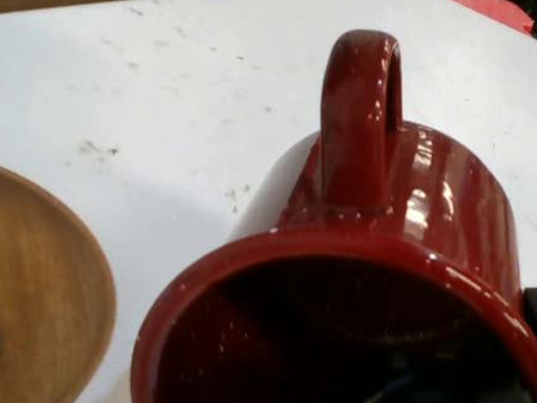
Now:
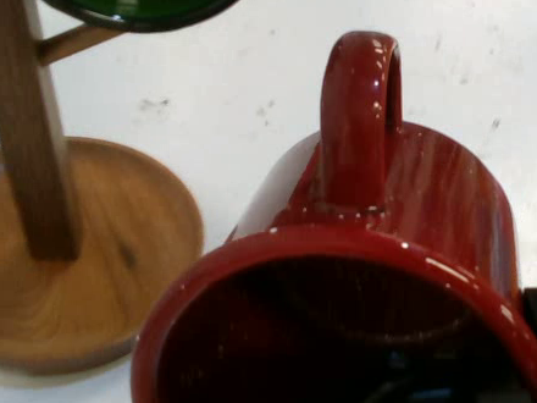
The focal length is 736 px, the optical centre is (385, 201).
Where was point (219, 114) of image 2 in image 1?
[178, 183]
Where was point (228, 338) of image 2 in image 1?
moved
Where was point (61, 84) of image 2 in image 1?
out of view
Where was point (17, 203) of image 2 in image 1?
out of view
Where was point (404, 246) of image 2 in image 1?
moved
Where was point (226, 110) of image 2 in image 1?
[189, 181]
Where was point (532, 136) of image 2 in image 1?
out of view
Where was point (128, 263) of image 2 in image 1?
out of view
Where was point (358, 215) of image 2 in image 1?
moved
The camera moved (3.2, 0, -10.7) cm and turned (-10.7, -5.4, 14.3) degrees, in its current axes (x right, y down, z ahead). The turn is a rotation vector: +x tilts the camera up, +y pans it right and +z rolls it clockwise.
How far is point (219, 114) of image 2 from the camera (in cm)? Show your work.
Match in image 1: (178, 183)
Lens distortion: small
With the camera's turn undone = (178, 183) rotated by (10.7, 5.4, -14.3) degrees = (233, 90)
Parallax in y = 90 - 114 = -24 px
Pixels from centre = 90 - 201 = -111 px
Depth = (focal length * move down - pixels from centre * move ahead) / parallax = (736 * 0 - (-111) * (-10.7)) / (-24) = (0 - 1187.7) / (-24) = -1187.7 / (-24) = 49.5 cm
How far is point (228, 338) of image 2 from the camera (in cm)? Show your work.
Match in image 1: it moved, so can't triangulate
Estimated depth: about 18.2 cm
